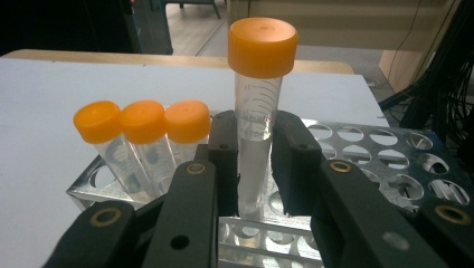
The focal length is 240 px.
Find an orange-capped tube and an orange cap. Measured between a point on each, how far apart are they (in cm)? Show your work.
Orange-capped tube: pixel (142, 115), depth: about 10.8 cm
Orange cap: pixel (96, 118), depth: about 11.0 cm
Difference across the image: about 2.2 cm
Depth difference = 11.0 - 10.8 = 0.2 cm
Total distance = sqrt(difference across the image^2 + depth difference^2) = sqrt(2.2^2 + 0.2^2) = 2.2 cm
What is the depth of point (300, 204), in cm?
8.1
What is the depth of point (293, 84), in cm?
39.8
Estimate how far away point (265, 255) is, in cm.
15.0
